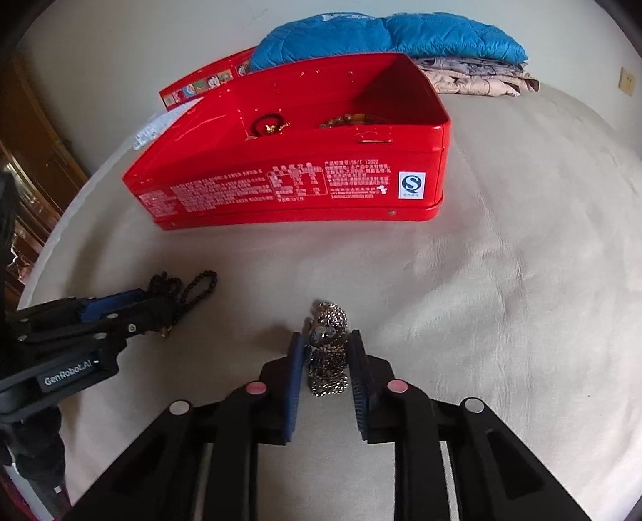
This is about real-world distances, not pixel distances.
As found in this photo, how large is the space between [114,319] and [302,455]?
11.9 cm

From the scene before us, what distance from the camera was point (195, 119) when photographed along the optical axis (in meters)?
0.245

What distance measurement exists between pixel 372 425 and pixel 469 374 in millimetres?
69

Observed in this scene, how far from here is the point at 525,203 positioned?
0.148 metres

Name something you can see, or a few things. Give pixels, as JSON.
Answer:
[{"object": "wooden cabinet", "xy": [28, 149]}]

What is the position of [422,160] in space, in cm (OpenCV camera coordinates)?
(5.3, -5.3, 12.1)

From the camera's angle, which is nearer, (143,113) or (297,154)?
(297,154)

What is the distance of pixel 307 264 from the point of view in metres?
0.156

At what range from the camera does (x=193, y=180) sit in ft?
0.511

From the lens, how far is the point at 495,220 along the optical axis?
145mm

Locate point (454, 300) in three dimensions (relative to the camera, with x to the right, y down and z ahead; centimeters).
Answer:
(7.2, 2.1, 12.3)

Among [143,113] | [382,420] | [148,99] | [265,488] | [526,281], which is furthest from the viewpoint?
[143,113]

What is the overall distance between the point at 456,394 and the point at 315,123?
290 mm

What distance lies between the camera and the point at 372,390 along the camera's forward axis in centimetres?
7.5

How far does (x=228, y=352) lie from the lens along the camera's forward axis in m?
0.132

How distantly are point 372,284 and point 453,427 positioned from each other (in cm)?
9.0

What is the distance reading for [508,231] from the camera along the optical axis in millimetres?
138

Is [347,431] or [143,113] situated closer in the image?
[347,431]
